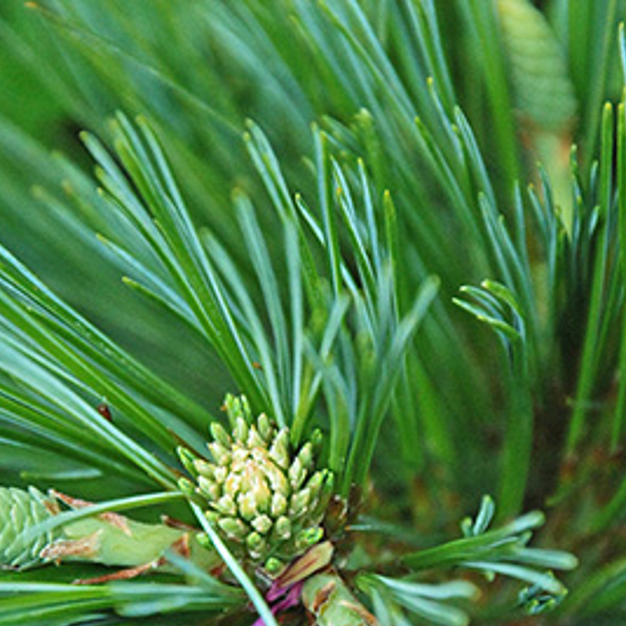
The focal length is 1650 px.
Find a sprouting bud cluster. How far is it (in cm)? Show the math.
Location: (261, 488)
Edge pixels: (226, 402), (298, 554)
Span in pixels = sqrt((298 - 226)^2 + (554 - 402)^2) = 168 px
True span ≈ 2.1 cm
Distance = focal length * true span / span in pixels = 1650 * 2.1 / 168 = 20.6 cm
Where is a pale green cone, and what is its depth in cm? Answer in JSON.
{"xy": [26, 528], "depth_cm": 19.2}
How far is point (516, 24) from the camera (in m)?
0.216
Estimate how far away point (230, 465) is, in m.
0.203
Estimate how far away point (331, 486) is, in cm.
20.6
